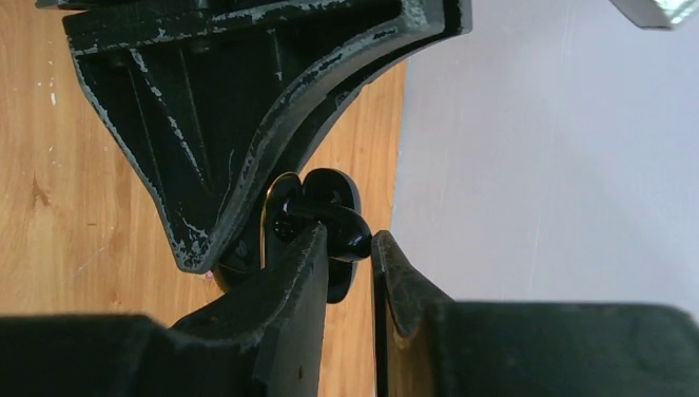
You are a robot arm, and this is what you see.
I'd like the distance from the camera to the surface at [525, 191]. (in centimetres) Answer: 62.0 cm from the camera.
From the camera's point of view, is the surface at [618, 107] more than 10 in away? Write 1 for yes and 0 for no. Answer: 1
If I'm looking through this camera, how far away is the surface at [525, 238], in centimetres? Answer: Roughly 62.5 cm.
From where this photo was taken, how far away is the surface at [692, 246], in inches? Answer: 20.0 in.
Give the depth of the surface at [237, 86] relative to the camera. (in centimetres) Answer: I'd say 12.1 cm.
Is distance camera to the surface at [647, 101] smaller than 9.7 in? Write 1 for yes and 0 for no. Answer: 0
